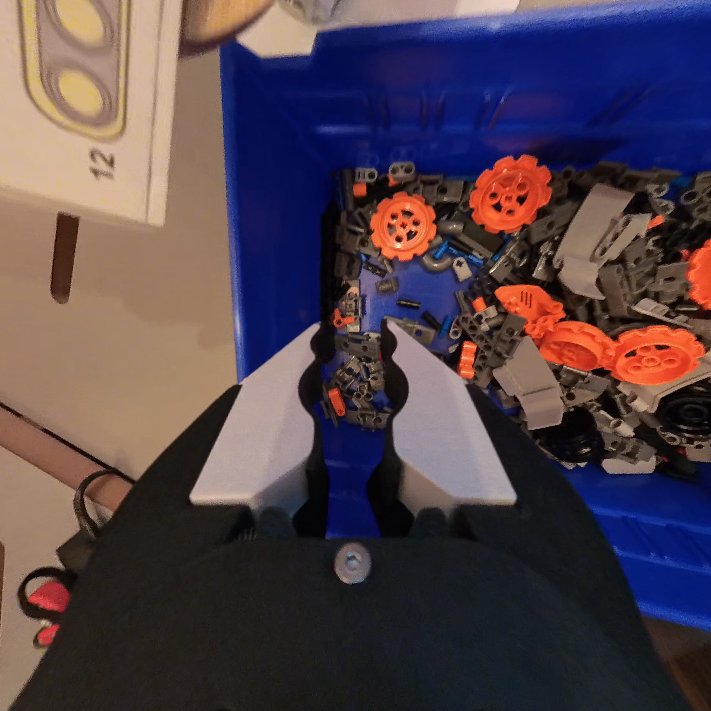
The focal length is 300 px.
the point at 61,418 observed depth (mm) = 316
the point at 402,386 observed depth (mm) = 97
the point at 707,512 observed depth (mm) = 178
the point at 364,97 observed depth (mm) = 121
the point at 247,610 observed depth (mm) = 44
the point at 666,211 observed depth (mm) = 168
